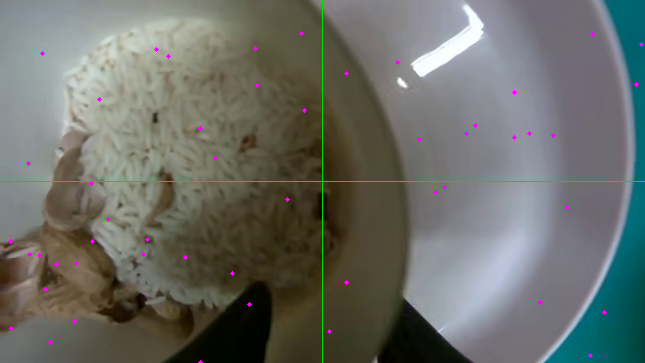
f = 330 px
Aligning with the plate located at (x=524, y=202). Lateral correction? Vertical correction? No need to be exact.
Go 7 cm to the right and 2 cm up.
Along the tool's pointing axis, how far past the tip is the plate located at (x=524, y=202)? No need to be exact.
2 cm forward.
